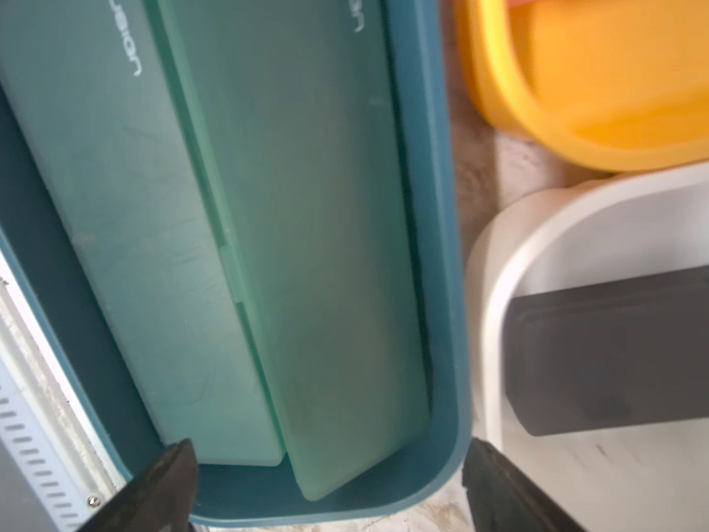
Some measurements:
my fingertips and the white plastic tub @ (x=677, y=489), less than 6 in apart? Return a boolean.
false
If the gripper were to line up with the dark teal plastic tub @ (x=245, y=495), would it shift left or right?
left
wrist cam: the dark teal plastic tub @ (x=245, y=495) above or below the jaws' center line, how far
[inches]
3 in down
